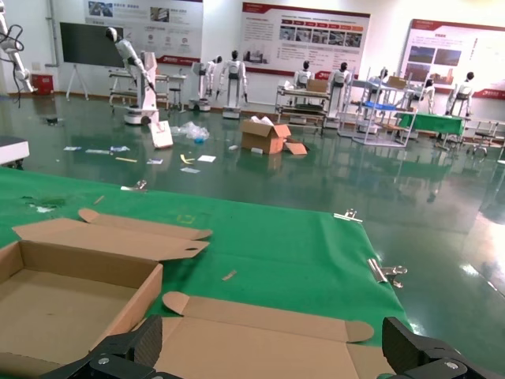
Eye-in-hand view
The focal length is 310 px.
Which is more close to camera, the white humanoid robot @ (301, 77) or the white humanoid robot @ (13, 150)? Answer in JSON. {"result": "white humanoid robot @ (13, 150)"}
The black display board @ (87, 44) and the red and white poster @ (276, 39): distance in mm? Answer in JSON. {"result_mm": 3958}
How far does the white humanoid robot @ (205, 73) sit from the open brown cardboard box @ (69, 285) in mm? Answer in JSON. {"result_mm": 6409}
